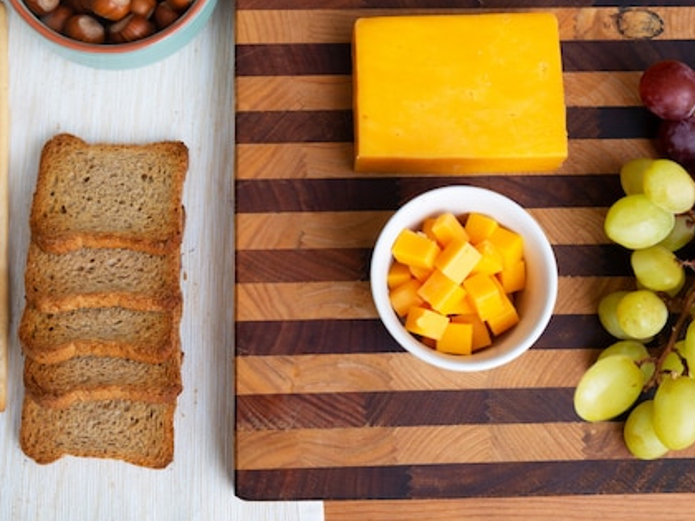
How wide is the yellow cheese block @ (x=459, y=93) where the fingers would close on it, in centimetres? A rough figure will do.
~10 centimeters
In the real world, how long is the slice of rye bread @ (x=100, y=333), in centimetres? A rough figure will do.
~8 centimeters
